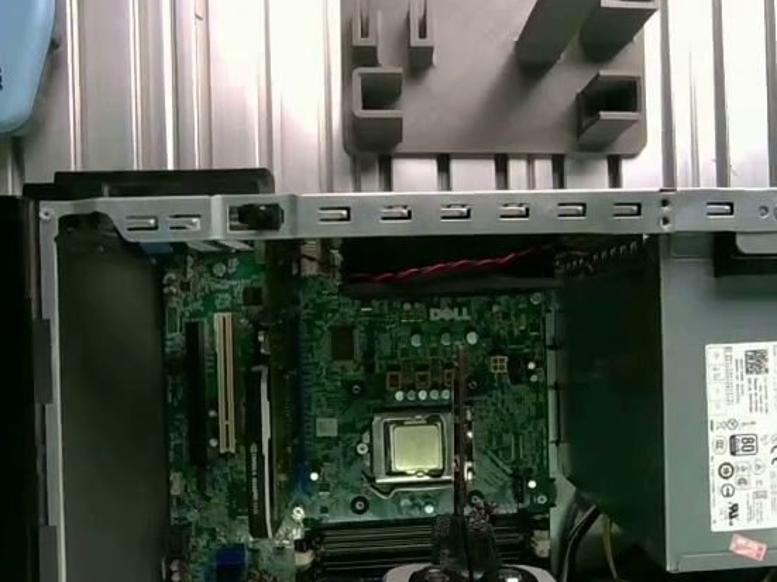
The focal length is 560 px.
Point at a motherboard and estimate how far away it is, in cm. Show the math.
Pixel: (323, 403)
Opposite edges: (170, 441), (548, 430)
Apparent size = √((548 - 170)² + (441 - 430)²) = 378 px
Real size ≈ 24.2 cm
Distance = focal length × real size / apparent size = 560 × 24.2 / 378 = 35.9 cm
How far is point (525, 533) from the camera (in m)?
0.363
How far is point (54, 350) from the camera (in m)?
0.203
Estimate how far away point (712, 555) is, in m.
0.228
